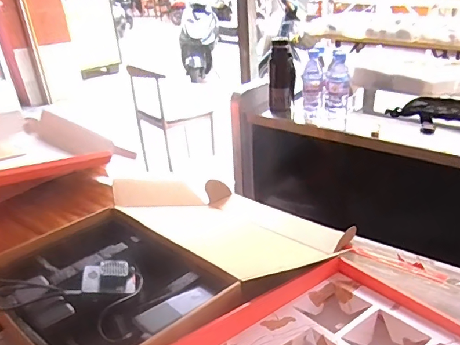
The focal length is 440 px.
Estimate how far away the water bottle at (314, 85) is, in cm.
128.8
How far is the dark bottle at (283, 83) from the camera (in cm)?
134.1
